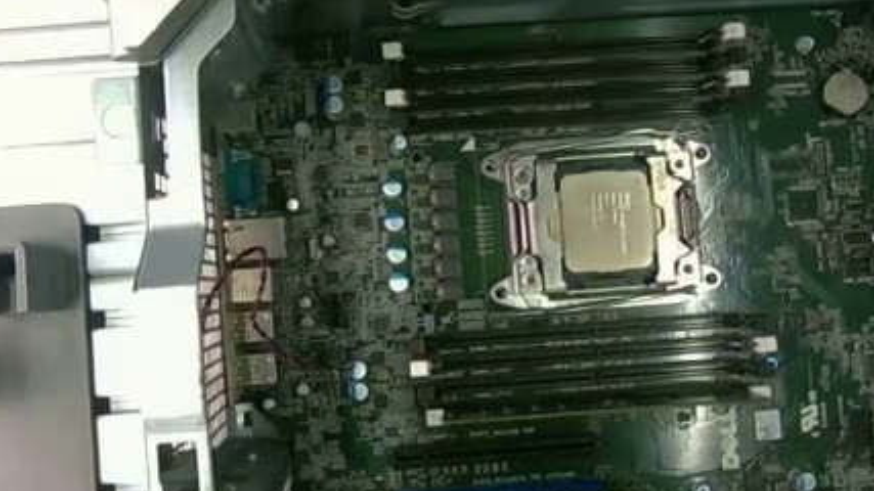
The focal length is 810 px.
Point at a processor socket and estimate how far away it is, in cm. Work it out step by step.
Location: (600, 209)
Endpoints: (507, 228), (697, 213)
Apparent size = sqrt((697 - 507)^2 + (228 - 213)^2) = 191 px
Actual size: about 8.4 cm
Distance = focal length * actual size / apparent size = 810 * 8.4 / 191 = 35.6 cm
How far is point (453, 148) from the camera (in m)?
0.360
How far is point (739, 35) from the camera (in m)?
0.345
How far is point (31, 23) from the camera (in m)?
0.377
